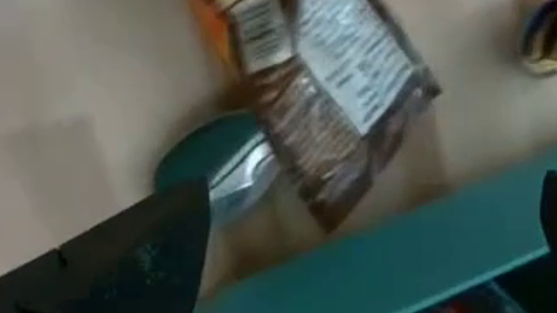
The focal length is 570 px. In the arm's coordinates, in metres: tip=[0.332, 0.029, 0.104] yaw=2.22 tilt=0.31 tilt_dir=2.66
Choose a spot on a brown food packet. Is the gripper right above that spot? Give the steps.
Brown food packet: at (329, 71)
Going straight down, the gripper lands at: (293, 103)
Offset right in the image ~ 0.014 m
Offset up in the image ~ 0.009 m
Image right, in the arm's axes = (cos(yaw), sin(yaw)) = (cos(2.22), sin(2.22)) = (-0.605, 0.797)
Image up, in the arm's axes = (-sin(yaw), cos(yaw)) = (-0.797, -0.605)
Move = offset right * image right + offset up * image up = 0.014 * (-0.605, 0.797) + 0.009 * (-0.797, -0.605) = (-0.016, 0.006) m
Goal = tip + move = (0.332, 0.029) + (-0.016, 0.006) = (0.316, 0.035) m
Length of the move = sqrt((-0.016)**2 + 0.006**2) = 0.017 m
Lined up (within 0.02 m)? 0.017 < 0.02, so yes
